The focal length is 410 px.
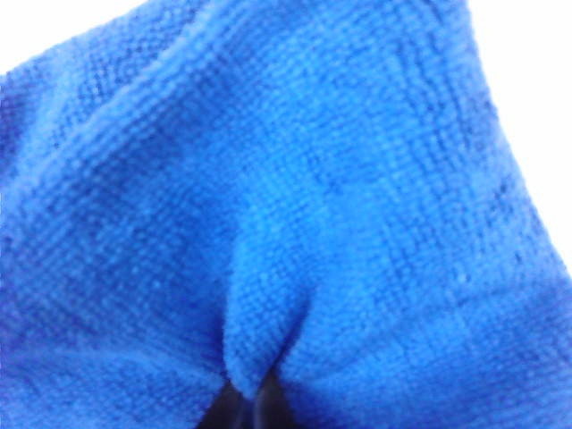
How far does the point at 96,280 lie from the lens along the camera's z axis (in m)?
0.085

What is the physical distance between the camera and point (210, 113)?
78 mm

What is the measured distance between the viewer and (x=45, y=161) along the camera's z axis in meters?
0.079

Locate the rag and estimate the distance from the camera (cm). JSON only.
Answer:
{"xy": [313, 179], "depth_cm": 8.1}

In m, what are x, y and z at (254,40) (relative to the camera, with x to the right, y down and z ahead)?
(-0.007, -0.031, 0.074)

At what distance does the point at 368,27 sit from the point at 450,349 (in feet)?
0.216

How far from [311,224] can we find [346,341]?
2.5cm

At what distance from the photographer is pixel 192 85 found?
7.4cm

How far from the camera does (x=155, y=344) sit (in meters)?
0.093

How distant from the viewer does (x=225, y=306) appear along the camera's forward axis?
90 mm

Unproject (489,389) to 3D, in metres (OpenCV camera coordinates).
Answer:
(0.042, 0.037, 0.087)

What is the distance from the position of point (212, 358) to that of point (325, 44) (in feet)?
0.234

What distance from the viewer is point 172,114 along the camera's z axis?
3.00 inches

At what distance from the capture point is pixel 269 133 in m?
0.080
